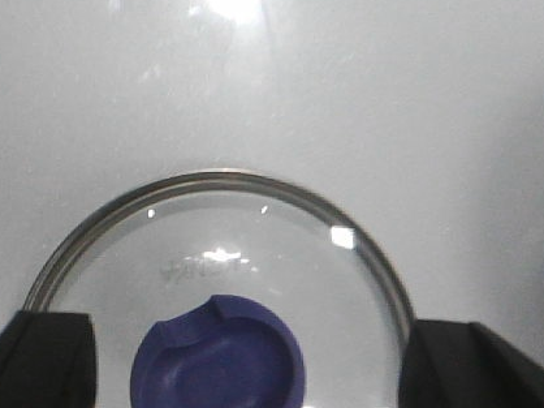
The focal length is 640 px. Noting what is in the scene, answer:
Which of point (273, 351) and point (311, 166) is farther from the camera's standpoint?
point (311, 166)

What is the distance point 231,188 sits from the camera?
0.279 m

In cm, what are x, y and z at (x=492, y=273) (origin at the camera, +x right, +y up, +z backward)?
(9.6, -3.0, -28.2)

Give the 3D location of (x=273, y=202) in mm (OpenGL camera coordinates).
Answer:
(1, 1, -280)

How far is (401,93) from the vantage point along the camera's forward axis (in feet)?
0.958

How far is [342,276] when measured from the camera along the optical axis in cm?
27.8

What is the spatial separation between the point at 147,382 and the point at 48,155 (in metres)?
0.116

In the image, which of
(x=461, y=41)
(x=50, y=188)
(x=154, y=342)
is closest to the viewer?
(x=154, y=342)

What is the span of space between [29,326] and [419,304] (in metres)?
0.205

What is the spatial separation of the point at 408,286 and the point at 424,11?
0.125 m

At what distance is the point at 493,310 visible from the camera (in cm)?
28.0

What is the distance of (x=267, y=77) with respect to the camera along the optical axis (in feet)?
0.948

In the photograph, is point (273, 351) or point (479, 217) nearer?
point (273, 351)

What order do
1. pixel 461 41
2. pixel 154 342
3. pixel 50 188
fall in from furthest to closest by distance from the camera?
pixel 461 41 → pixel 50 188 → pixel 154 342

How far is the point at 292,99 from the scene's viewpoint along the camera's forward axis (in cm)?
28.8

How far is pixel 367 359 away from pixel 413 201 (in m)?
0.071

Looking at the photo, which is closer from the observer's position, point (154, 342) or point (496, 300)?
point (154, 342)

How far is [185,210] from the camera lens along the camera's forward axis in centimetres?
27.7

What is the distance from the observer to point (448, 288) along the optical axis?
0.920 ft

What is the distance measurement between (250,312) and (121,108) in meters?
0.118

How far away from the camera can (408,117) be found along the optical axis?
29.0 cm

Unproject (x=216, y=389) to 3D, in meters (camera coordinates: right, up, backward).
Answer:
(-0.019, -0.064, -0.220)

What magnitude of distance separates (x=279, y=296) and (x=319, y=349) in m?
0.028
